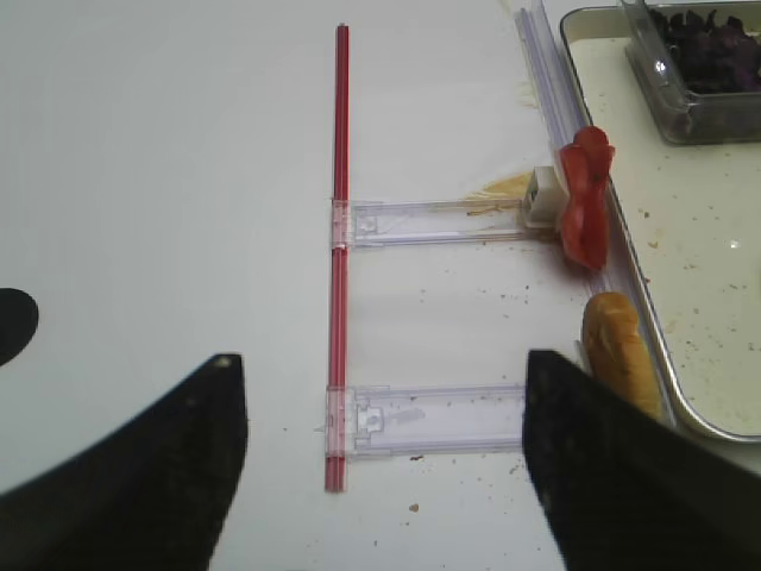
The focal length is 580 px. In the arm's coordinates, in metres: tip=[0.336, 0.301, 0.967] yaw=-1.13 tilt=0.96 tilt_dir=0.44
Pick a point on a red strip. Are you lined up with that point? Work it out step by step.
Red strip: at (339, 256)
Where the gripper would land if it went straight down: (379, 543)
Error right in the picture ≈ -0.025 m
Error up in the picture ≈ 0.171 m
Picture right, in the arm's axes = (cos(yaw), sin(yaw)) = (cos(-1.13), sin(-1.13)) = (0.427, -0.904)
Picture up, in the arm's axes = (-sin(yaw), cos(yaw)) = (0.904, 0.427)
Move = error right * picture right + error up * picture up = -0.025 * (0.427, -0.904) + 0.171 * (0.904, 0.427) = (0.144, 0.096) m
Goal = tip + move = (0.336, 0.301) + (0.144, 0.096) = (0.480, 0.397) m
Length of the move = sqrt(0.144^2 + 0.096^2) = 0.173 m
Lined up (within 0.02 m)? 0.173 >= 0.02, so no
